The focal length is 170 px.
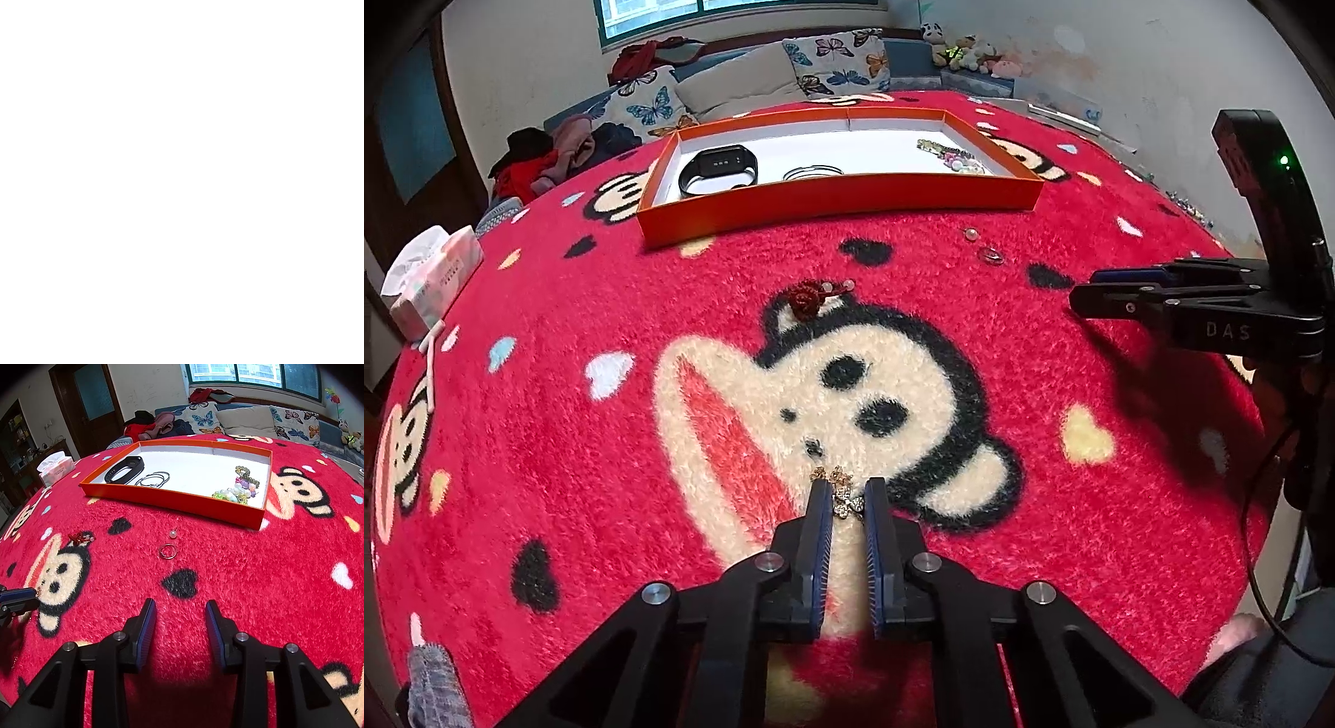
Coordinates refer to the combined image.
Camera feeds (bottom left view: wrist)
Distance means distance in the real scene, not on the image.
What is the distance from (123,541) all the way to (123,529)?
0.071 feet

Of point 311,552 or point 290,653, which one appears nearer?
point 290,653

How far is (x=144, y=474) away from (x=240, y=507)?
0.658 feet

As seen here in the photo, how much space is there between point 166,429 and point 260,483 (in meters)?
1.459

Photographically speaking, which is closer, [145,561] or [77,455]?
[145,561]

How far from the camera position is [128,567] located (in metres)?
0.161

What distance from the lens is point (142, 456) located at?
35.2 centimetres

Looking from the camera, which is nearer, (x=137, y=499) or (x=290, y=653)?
(x=290, y=653)

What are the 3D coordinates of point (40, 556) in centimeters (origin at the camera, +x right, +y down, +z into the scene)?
(-21.8, 1.1, 19.8)

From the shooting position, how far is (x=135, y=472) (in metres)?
0.277

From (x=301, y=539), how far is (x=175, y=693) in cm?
18.5

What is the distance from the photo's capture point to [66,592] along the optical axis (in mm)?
150

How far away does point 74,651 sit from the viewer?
5.7 cm

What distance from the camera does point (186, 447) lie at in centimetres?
32.1

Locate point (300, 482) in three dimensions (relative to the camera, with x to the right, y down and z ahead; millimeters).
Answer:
(193, -109, 220)

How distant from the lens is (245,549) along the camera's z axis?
15.9cm

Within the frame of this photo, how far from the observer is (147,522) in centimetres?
20.5
